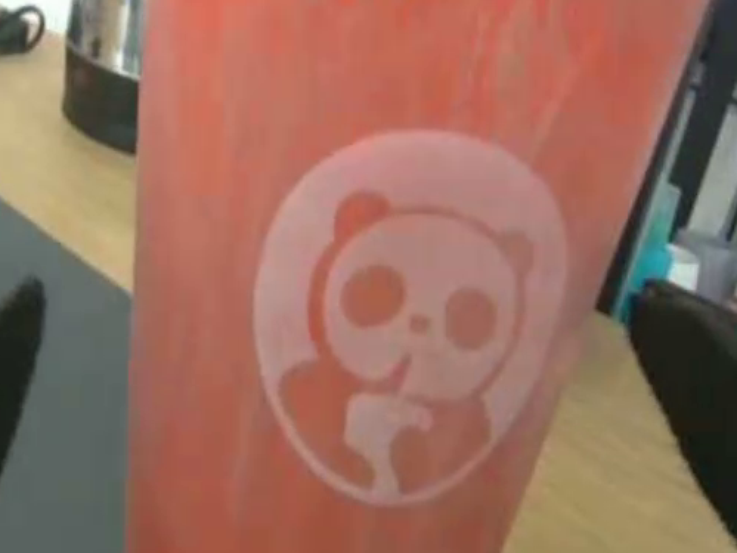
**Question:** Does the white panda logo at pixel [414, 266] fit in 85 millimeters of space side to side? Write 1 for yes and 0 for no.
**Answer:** 1

